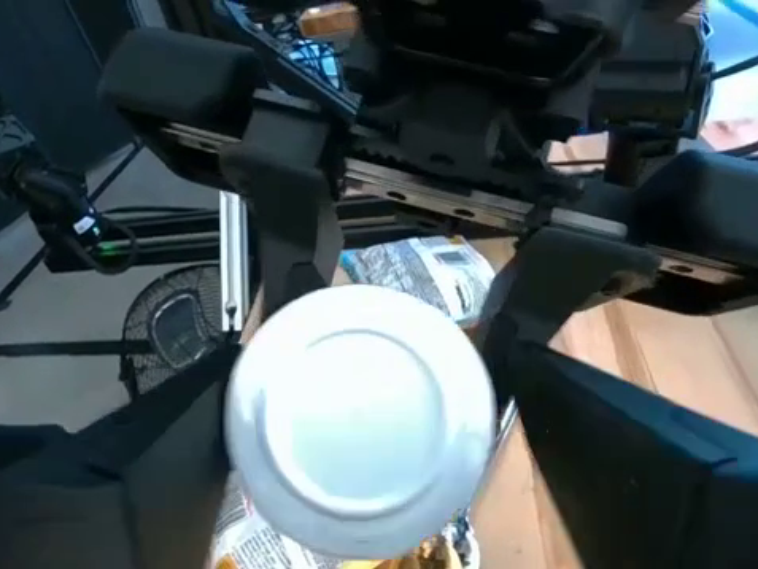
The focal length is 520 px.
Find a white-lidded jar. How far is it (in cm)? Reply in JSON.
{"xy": [359, 421], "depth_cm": 8.4}
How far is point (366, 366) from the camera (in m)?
0.086
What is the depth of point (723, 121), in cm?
54.4
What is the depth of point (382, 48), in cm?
12.8
